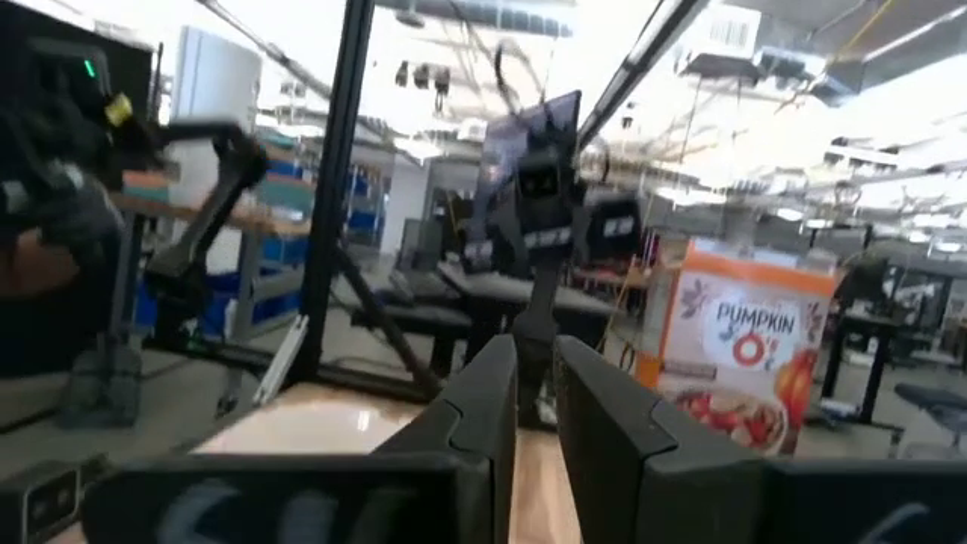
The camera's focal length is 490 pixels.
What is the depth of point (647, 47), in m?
3.682
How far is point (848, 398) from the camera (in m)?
4.944
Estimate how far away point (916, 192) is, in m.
4.827
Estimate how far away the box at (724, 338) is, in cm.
59.9
